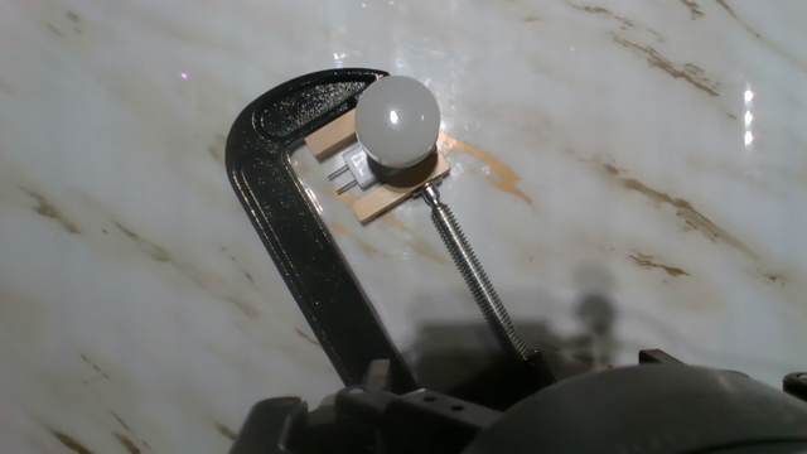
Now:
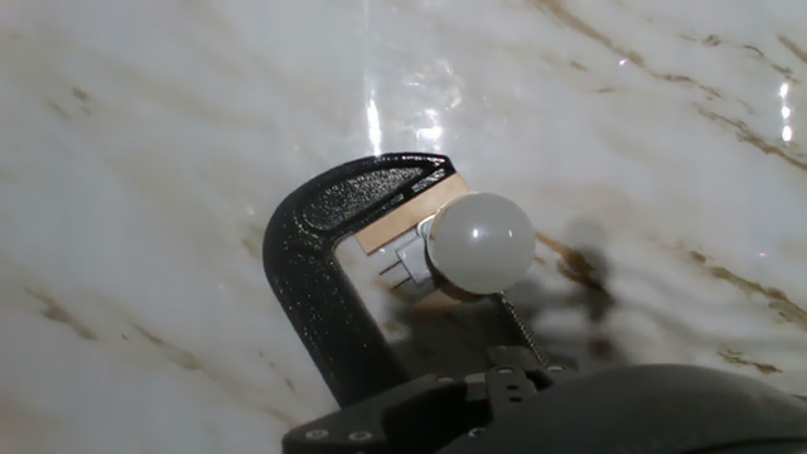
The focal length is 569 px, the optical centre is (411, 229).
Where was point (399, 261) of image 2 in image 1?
[346, 168]
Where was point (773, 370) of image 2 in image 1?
[681, 273]
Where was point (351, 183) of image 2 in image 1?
[303, 94]
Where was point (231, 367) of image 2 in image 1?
[197, 260]
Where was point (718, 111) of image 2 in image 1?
[631, 40]
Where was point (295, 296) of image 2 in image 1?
[254, 196]
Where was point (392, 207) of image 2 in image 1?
[338, 115]
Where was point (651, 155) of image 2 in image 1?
[571, 78]
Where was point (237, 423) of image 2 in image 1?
[202, 310]
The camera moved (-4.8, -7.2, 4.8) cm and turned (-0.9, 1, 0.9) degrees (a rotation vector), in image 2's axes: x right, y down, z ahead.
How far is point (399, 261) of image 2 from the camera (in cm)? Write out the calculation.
Match in image 1: (346, 168)
Lens distortion: small
Corrected for the turn = (346, 168) rotated by (0.9, -1, -0.9) degrees = (335, 160)
Disparity in y = 160 - 261 = -101 px
Pixels from centre = 160 - 229 = -69 px
Depth = (focal length · move down - pixels from centre · move ahead) / disparity = (569 · (-7.2) - (-69) · 4.8) / (-101) = (-4096.8 - (-331.2)) / (-101) = -3765.6 / (-101) = 37.3 cm
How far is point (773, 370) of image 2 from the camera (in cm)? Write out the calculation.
Match in image 1: (681, 273)
Lens distortion: small
Corrected for the turn = (681, 273) rotated by (0.9, -1, -0.9) degrees = (669, 260)
Disparity in y = 260 - 370 = -110 px
Pixels from centre = 260 - 229 = 31 px
Depth = (focal length · move down - pixels from centre · move ahead) / disparity = (569 · (-7.2) - 31 · 4.8) / (-110) = (-4096.8 - 148.8) / (-110) = -4245.6 / (-110) = 38.6 cm
